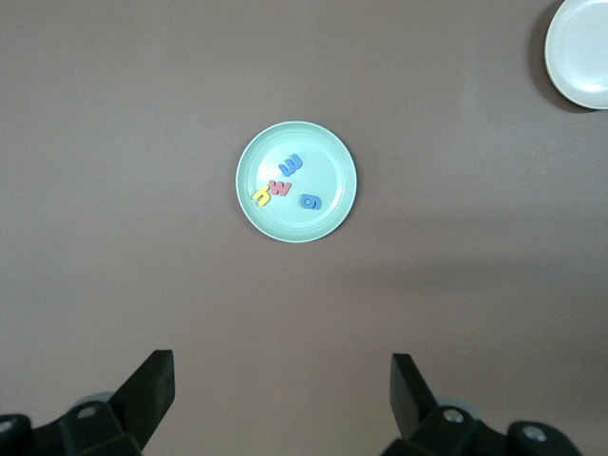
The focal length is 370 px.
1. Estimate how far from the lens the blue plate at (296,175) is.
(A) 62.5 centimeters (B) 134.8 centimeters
A
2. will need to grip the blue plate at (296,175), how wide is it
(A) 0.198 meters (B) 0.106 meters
A
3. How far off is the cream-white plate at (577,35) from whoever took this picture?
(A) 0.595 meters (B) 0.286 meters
A
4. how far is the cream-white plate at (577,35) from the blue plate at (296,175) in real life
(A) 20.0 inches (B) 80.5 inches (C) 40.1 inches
A
